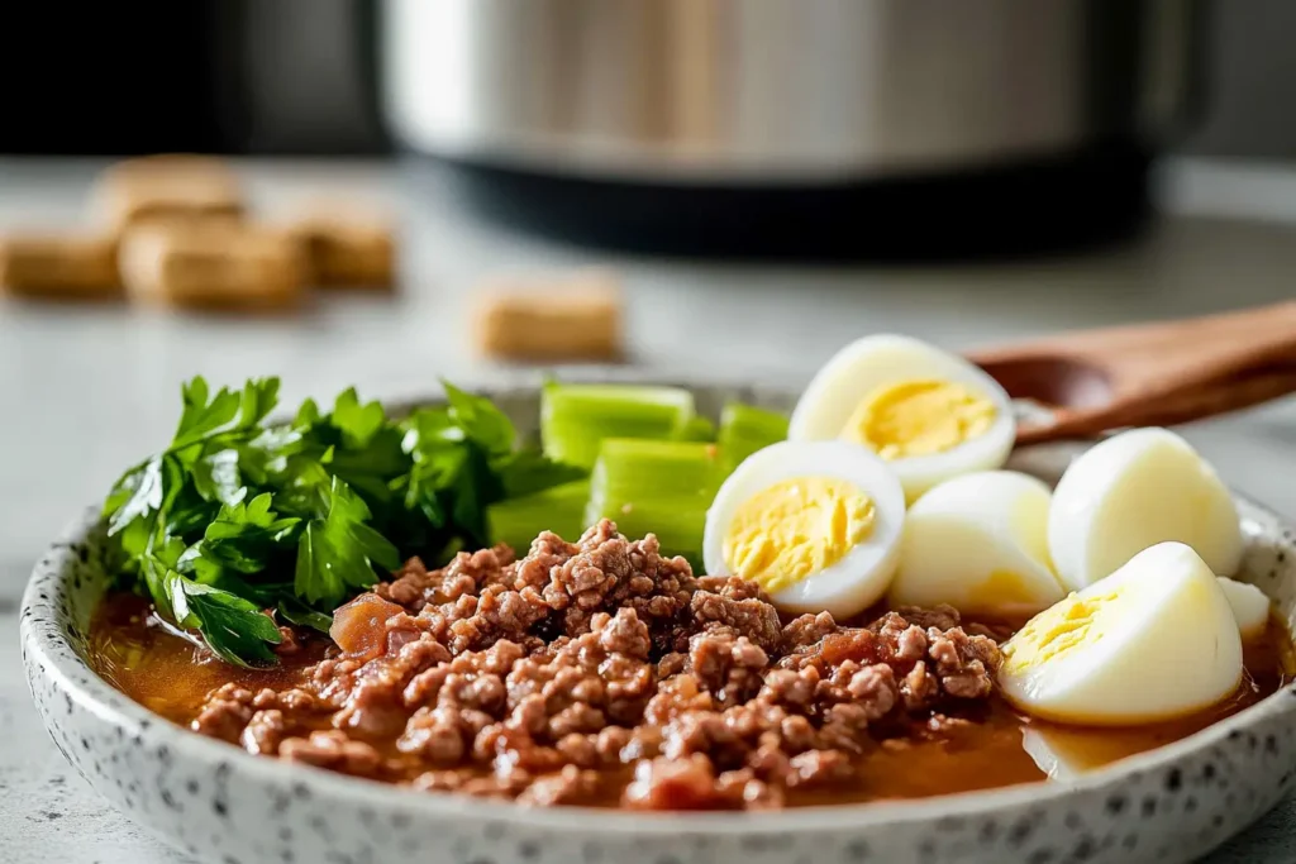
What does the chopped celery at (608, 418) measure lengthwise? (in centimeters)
3.6 centimeters.
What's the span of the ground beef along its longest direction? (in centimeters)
14.8 centimeters.
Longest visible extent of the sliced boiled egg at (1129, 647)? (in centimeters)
4.6 centimeters.
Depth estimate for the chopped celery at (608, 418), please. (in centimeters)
57.6 centimeters.
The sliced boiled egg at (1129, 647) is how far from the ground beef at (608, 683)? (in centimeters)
9.9 centimeters.
